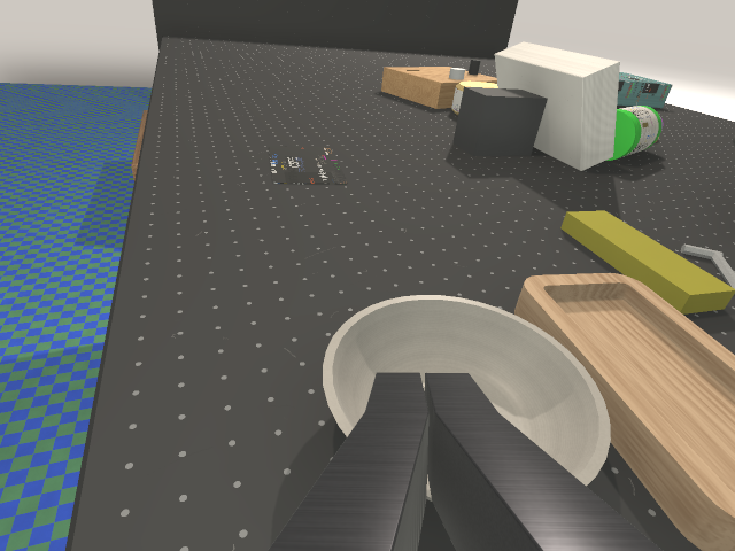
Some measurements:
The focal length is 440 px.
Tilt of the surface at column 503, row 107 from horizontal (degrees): 90
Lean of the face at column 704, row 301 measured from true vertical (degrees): 0
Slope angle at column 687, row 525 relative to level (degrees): 90
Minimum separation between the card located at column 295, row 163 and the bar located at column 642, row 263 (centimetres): 15.1
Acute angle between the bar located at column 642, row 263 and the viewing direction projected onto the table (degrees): 19
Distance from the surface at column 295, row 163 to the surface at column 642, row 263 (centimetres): 24.7
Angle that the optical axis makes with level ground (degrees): 32
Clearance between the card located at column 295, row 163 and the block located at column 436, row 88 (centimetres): 25.1
